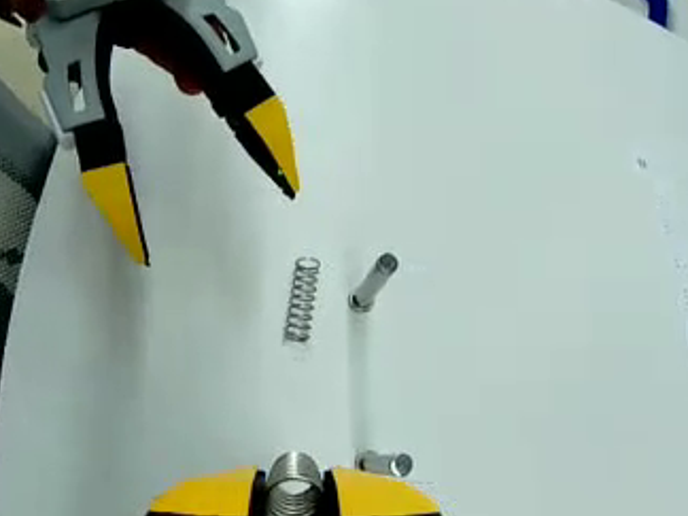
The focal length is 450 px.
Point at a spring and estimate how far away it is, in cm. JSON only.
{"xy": [308, 266], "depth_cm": 28.9}
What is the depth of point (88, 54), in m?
0.175
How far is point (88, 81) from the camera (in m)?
0.176
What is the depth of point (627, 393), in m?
0.275
